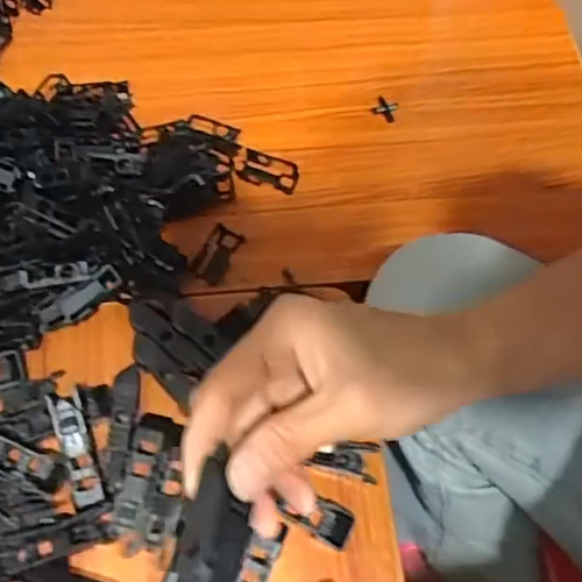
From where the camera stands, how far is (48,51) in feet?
1.593

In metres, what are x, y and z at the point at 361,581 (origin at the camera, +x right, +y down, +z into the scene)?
(0.035, 0.147, 0.365)

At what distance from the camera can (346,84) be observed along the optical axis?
19.45 inches

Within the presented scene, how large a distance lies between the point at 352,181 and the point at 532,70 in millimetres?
170

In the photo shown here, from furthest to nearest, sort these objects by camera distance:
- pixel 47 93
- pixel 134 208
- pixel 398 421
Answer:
pixel 47 93 > pixel 134 208 > pixel 398 421

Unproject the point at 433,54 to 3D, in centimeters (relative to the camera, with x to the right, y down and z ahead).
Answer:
(10.6, -17.8, 50.8)

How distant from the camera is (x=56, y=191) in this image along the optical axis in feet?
1.287

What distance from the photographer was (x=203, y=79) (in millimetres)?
488

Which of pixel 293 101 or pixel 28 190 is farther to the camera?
pixel 293 101

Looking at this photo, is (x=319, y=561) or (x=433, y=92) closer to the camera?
(x=319, y=561)

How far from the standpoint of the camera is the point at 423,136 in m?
0.477

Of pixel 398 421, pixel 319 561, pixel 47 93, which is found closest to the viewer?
pixel 398 421

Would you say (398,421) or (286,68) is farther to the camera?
(286,68)

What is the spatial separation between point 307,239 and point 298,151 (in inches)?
2.61

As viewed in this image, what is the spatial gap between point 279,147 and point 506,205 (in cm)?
15.6

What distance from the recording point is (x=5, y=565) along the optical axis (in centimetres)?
35.0

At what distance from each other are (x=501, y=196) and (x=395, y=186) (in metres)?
0.071

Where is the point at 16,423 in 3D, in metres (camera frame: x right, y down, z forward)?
(-0.149, 0.071, 0.373)

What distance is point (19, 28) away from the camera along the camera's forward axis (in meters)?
0.492

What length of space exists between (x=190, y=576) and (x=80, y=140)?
282mm

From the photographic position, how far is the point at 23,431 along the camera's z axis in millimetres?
372

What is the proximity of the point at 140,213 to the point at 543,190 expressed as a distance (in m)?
0.266

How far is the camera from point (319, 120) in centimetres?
48.0
